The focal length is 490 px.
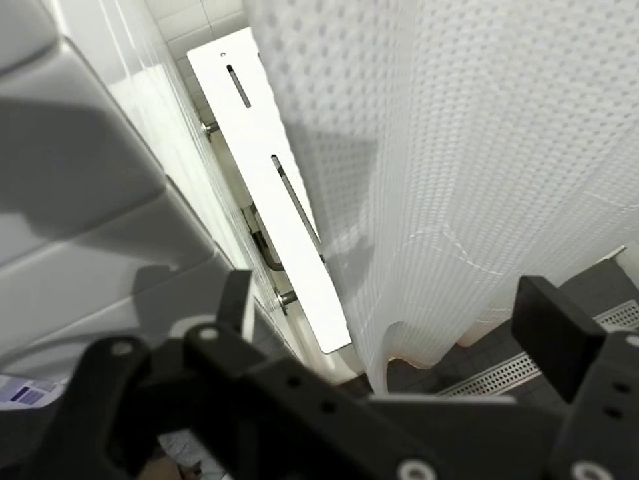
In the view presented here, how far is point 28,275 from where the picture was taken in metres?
0.206

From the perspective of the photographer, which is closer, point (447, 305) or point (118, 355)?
point (118, 355)

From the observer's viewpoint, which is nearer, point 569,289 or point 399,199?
point 399,199

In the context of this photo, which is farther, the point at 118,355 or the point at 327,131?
the point at 327,131

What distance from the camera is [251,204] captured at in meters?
1.229

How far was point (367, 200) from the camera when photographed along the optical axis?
30.3 cm

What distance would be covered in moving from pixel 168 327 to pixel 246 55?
1184 millimetres

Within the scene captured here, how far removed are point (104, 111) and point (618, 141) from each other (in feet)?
1.089

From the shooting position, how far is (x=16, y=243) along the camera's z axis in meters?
0.183

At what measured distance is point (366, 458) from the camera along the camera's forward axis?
0.234 ft

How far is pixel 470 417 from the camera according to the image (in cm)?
9.3

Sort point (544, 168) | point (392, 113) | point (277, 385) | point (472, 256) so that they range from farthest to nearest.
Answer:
point (472, 256) → point (544, 168) → point (392, 113) → point (277, 385)

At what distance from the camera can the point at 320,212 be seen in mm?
254

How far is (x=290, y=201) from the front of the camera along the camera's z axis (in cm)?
118.9

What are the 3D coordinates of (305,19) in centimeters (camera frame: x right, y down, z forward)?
(-0.4, -6.8, 15.0)

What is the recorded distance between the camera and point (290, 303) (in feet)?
4.058

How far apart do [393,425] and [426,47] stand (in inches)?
10.76

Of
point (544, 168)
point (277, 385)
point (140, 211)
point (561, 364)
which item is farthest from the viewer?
point (544, 168)

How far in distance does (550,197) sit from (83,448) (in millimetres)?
419

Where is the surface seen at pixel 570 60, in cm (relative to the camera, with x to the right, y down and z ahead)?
(14.4, -10.3, 28.8)

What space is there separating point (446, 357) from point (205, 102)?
3.432ft

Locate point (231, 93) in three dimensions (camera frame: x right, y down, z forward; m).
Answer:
(-0.241, -0.399, 1.319)
